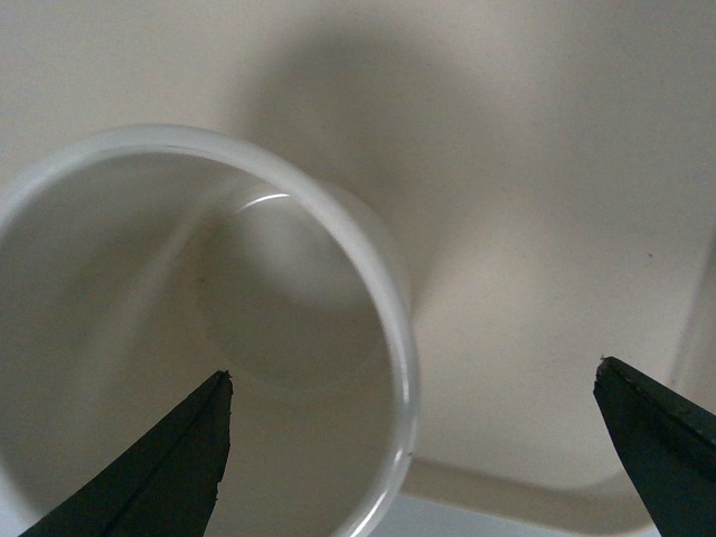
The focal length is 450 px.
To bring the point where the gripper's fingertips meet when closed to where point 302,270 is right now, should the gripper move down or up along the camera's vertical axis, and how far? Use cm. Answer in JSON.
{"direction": "up", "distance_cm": 2.4}

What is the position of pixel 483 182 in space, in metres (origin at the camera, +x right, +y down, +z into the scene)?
(0.045, -0.032, 0.159)

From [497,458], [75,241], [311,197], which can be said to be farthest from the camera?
[497,458]

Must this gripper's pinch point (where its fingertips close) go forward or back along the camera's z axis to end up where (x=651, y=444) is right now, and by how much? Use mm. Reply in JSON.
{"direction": "back", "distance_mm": 17}

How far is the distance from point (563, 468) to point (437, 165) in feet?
0.41

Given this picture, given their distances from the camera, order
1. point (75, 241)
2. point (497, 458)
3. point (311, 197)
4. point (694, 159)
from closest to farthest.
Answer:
1. point (311, 197)
2. point (75, 241)
3. point (694, 159)
4. point (497, 458)

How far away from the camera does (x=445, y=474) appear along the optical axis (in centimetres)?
17.5

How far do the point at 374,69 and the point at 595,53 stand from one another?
75 mm

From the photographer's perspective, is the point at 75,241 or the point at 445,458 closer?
the point at 75,241

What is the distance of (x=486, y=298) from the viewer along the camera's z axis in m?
0.16

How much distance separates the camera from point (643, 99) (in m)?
0.15

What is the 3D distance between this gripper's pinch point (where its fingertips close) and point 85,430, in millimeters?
78

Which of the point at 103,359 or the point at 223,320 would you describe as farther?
the point at 223,320

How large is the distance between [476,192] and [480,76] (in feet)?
0.13

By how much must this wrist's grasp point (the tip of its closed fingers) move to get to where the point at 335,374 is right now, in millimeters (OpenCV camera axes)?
(-17, 17, 73)

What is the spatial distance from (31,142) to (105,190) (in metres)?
0.12

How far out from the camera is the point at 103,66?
0.17 metres

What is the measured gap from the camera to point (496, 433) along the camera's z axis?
0.560 feet

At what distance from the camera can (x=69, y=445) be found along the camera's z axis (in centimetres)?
10.5

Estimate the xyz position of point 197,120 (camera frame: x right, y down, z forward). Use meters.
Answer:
(-0.061, -0.058, 0.168)

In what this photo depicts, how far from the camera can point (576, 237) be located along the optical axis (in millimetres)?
158

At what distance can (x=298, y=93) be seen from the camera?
16.2cm

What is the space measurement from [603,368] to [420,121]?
10.2 centimetres

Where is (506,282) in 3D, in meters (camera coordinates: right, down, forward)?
(0.054, 0.003, 0.163)

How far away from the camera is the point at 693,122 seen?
0.487ft

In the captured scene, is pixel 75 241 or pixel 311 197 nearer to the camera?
pixel 311 197

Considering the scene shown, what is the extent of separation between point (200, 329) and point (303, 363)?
0.141 feet
